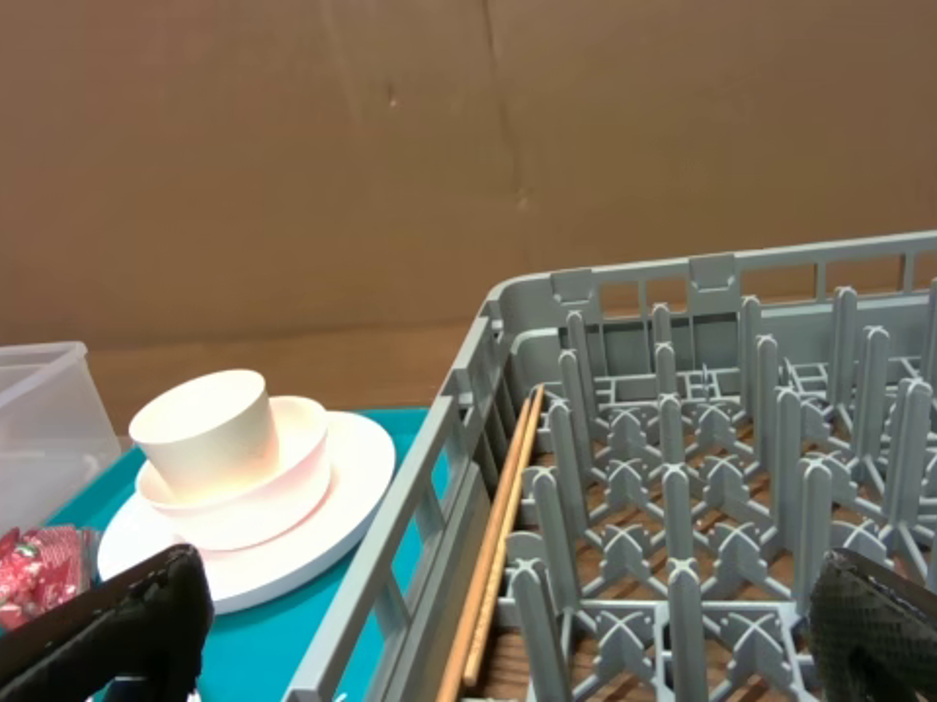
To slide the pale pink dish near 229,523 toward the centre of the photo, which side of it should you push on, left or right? Left
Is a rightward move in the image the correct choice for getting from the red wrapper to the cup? Yes
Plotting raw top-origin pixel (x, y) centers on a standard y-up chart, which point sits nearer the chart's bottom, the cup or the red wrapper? The cup
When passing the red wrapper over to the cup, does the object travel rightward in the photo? Yes
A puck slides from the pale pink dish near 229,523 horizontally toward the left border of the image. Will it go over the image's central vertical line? No
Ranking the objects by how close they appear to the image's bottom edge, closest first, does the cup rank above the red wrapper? No
